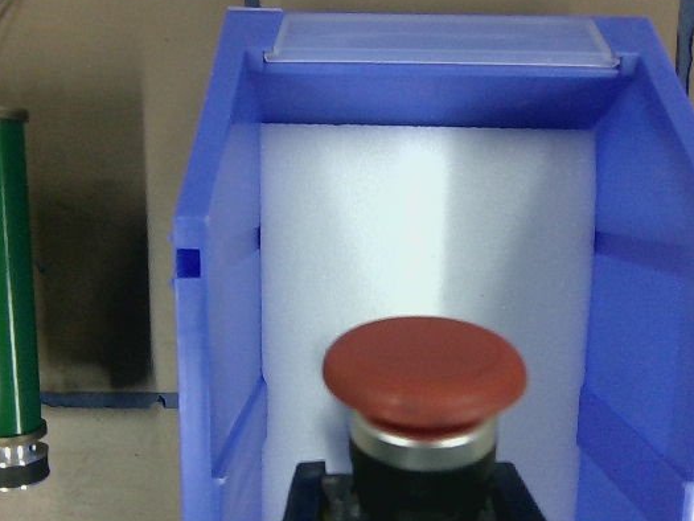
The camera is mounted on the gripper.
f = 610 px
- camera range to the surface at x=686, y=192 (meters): 0.232
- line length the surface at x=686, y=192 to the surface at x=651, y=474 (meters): 0.117
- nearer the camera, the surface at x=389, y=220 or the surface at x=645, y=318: surface at x=645, y=318
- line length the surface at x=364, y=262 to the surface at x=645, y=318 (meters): 0.136
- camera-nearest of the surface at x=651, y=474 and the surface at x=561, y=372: surface at x=651, y=474
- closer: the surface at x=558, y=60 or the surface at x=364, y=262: surface at x=558, y=60
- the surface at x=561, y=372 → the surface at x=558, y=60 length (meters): 0.160
